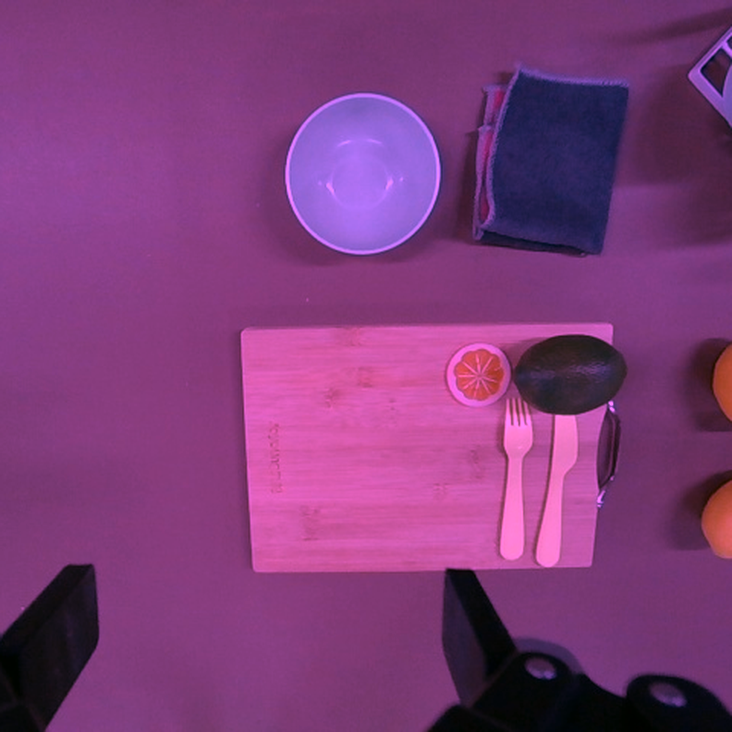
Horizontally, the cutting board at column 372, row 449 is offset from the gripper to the right.
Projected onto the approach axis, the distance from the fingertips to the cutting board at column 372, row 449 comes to 376 mm.
